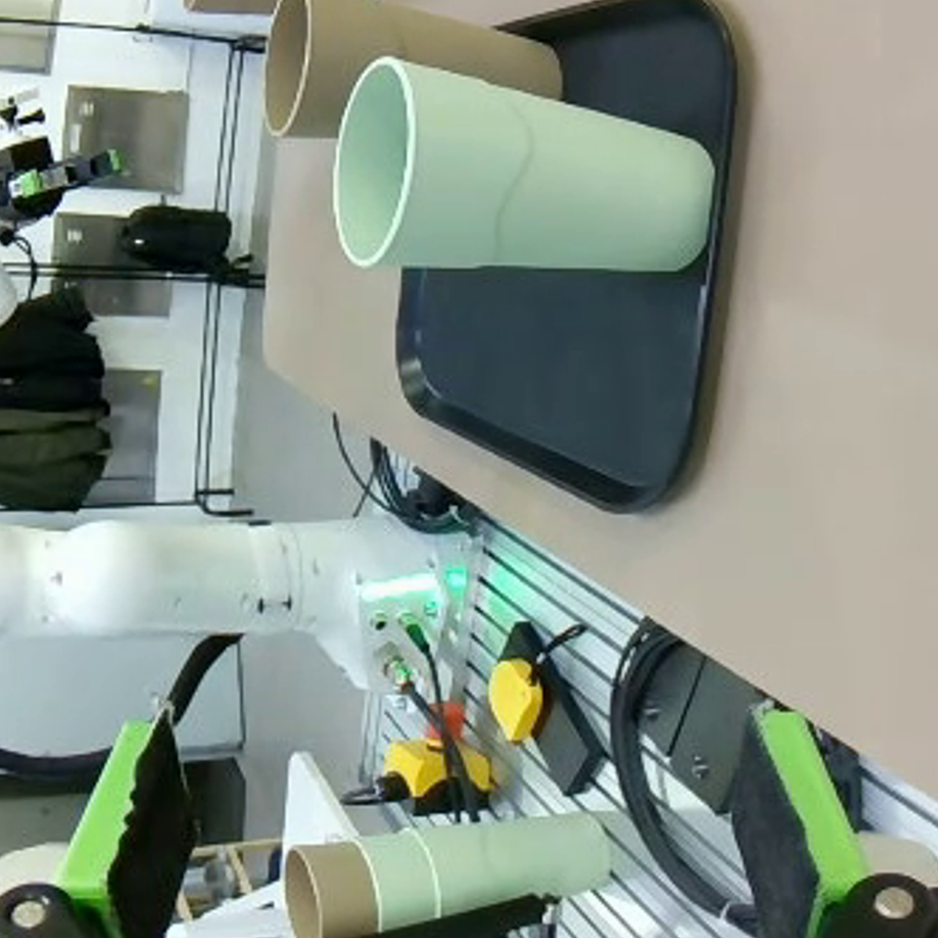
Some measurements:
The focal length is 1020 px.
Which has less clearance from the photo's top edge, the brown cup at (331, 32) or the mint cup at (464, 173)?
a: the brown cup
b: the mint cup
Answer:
a
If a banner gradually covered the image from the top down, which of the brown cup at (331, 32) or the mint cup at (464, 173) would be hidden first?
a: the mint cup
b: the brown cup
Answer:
b
